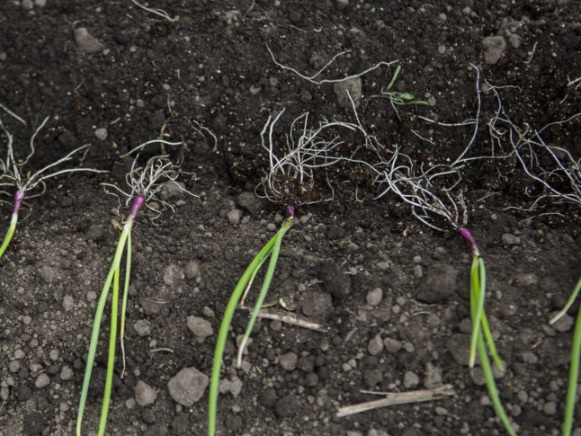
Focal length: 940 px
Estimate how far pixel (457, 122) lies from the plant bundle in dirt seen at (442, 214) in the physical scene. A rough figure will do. 65 mm
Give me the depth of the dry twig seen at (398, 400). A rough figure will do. 539 mm
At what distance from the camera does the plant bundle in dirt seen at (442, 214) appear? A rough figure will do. 572 mm
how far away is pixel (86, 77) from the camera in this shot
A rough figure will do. 618 mm
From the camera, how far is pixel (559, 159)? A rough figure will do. 582 mm
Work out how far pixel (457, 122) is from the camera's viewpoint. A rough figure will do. 597 mm
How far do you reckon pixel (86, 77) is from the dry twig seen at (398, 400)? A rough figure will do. 282 mm
